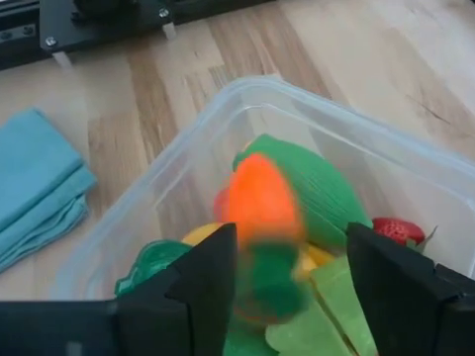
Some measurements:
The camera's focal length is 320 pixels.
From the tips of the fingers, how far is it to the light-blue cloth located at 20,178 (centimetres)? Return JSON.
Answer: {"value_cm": 22.2}
